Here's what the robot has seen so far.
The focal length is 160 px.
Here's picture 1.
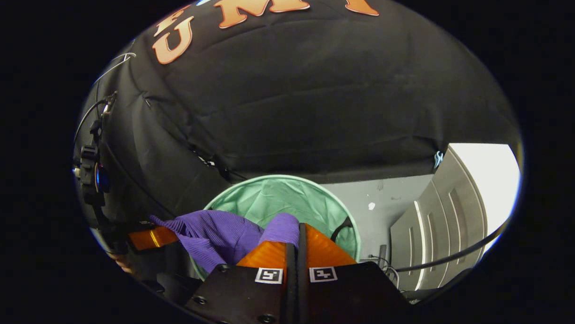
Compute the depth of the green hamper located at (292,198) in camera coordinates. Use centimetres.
42.6 cm.
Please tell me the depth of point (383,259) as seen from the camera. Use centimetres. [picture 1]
43.8 cm.
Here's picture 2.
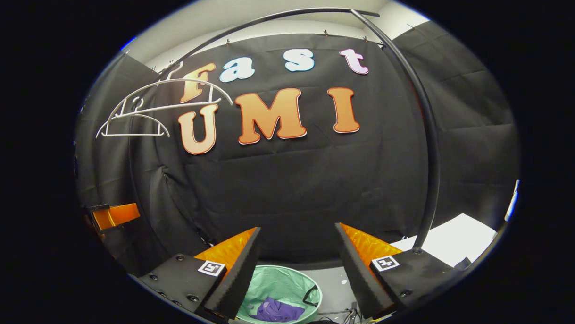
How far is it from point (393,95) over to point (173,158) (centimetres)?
161.6 cm.
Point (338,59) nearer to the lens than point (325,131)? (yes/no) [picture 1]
Yes.
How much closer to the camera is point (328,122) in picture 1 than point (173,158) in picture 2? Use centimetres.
15.1 cm.
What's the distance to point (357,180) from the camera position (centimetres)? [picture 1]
89.4 cm.
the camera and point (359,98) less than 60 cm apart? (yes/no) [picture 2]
No.
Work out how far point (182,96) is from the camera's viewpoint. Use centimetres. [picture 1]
58.7 cm.
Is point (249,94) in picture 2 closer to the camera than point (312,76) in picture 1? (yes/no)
No.
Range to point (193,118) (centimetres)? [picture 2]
78.2 cm.
